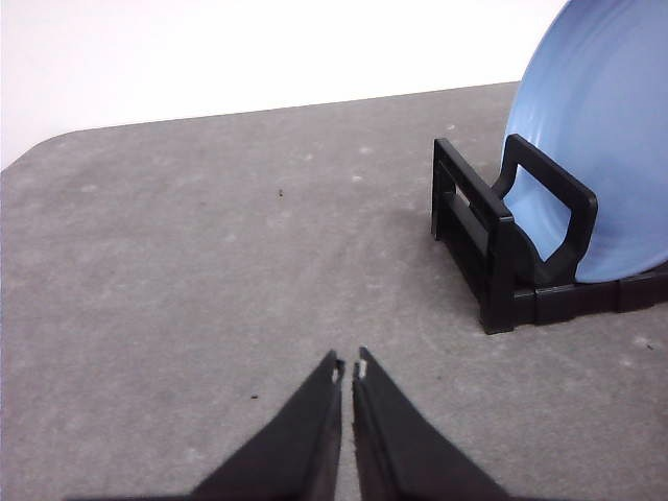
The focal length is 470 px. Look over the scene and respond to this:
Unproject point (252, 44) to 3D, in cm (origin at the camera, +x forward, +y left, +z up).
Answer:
(65.1, 13.0, 28.1)

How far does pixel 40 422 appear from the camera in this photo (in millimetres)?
269

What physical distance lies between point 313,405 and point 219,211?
1.287ft

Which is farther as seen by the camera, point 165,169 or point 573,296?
point 165,169

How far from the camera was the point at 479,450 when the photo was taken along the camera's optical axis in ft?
0.757

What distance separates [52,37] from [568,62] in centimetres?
63.5

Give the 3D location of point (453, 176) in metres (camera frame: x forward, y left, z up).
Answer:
(0.326, -0.073, 0.050)

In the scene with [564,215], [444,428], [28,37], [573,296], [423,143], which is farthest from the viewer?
[28,37]

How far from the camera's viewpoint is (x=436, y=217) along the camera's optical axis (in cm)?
37.1

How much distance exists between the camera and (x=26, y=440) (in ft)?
0.850

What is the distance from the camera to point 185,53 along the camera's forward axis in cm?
65.1

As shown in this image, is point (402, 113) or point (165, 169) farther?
point (402, 113)

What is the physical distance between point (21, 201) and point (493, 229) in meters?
0.512

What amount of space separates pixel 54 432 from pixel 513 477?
0.242 metres

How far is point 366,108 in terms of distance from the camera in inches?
26.74

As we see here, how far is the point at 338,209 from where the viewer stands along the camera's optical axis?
1.449 ft

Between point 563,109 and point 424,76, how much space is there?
37.3 cm

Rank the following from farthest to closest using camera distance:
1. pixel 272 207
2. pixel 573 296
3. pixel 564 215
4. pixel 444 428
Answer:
pixel 272 207 → pixel 564 215 → pixel 573 296 → pixel 444 428

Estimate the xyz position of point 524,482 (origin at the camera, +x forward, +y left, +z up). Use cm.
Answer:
(21.5, -8.0, -10.5)

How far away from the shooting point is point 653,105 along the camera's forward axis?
0.282 meters

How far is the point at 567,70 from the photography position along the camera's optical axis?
346mm

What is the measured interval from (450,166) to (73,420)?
0.280 metres
